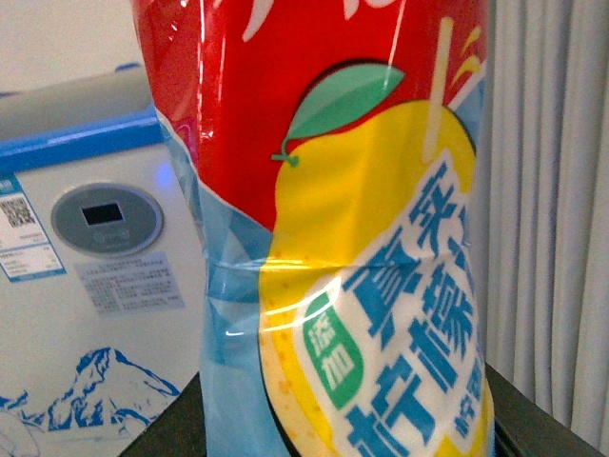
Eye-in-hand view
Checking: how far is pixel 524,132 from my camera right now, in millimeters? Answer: 445 mm
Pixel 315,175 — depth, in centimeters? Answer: 6.4 cm
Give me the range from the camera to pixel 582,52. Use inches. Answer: 14.1 in
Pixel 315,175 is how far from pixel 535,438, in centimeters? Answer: 5.5 cm
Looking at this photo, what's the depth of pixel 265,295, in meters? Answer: 0.064 m
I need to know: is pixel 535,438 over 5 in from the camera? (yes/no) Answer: no
